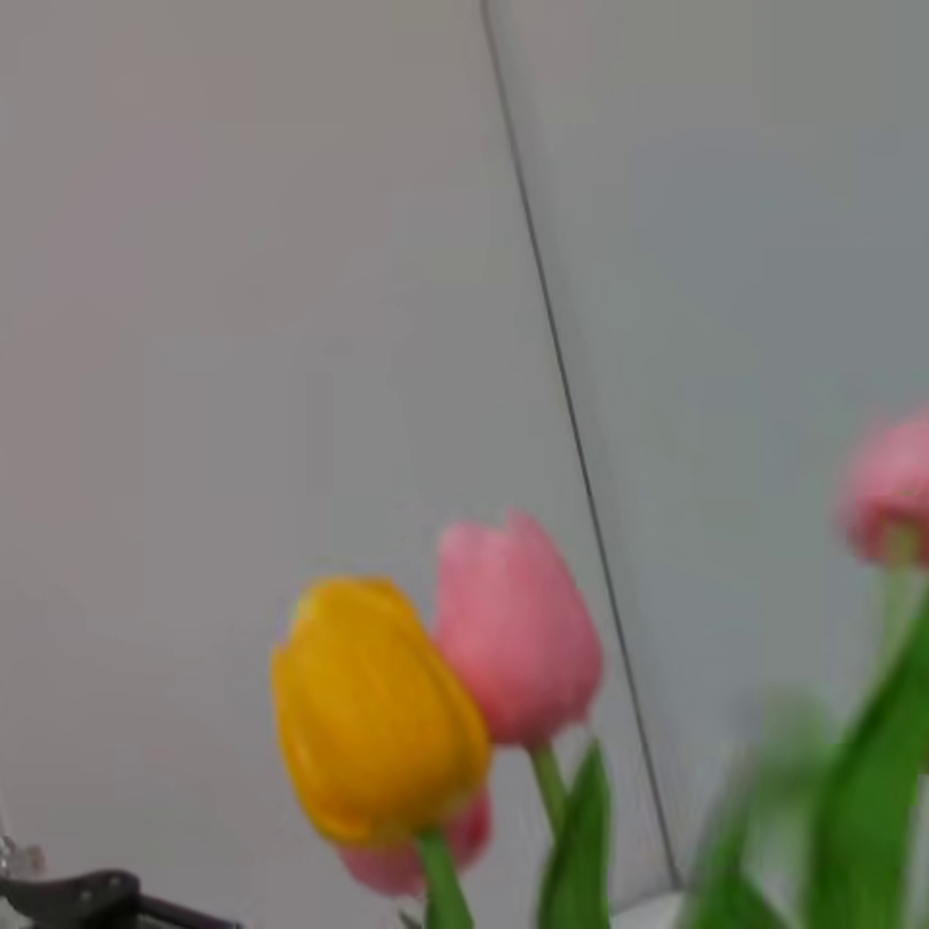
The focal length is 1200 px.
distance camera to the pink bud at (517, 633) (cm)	21.4
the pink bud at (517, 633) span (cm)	4.3
